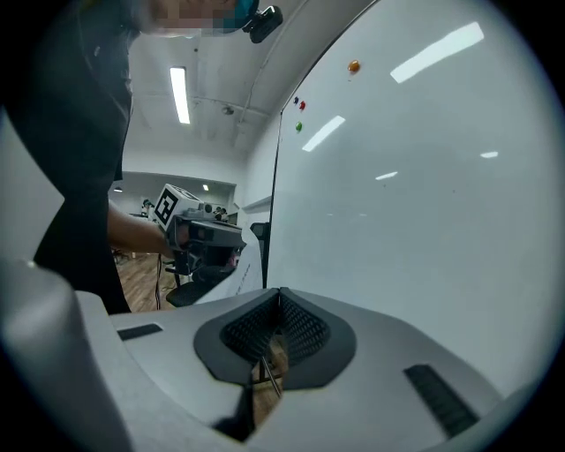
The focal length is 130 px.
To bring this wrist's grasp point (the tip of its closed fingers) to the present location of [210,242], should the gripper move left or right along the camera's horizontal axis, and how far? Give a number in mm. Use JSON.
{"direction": "left", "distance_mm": 111}

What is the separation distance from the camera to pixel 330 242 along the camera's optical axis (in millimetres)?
238

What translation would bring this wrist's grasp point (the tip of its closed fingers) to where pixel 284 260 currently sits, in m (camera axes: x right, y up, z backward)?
(0.012, -0.061, -0.309)

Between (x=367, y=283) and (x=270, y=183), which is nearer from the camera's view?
(x=367, y=283)

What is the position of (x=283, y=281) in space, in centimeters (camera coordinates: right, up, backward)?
(0.2, -18.0, -40.8)

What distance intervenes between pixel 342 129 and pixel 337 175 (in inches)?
3.77

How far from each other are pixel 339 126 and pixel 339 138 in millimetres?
28

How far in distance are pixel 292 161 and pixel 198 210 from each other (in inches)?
12.65

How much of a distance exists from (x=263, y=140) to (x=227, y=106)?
84.4 centimetres

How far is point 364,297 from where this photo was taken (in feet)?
0.525

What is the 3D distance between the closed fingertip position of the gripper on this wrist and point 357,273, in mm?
138

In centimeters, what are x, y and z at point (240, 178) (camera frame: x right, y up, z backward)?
(-113.4, 123.3, -337.7)

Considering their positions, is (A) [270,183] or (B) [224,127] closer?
(A) [270,183]

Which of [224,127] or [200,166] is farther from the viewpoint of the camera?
[200,166]

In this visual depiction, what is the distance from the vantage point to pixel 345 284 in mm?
195

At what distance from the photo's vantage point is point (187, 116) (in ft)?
5.159

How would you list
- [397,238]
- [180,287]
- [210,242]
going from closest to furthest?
[397,238] → [210,242] → [180,287]

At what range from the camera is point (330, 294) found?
0.221 meters

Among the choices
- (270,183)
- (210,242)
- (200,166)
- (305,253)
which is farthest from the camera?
(200,166)

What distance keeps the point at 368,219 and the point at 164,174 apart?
404.0cm

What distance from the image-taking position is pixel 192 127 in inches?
91.30

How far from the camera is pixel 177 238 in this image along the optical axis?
190 mm

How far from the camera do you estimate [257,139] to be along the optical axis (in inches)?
103.04

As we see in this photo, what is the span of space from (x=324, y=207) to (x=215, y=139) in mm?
3866

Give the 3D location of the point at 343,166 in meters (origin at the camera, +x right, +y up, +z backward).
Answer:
(0.108, 0.104, -0.216)

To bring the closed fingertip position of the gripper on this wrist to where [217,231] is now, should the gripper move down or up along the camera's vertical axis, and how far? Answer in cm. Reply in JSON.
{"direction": "up", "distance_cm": 4.2}

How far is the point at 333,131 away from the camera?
0.784 feet
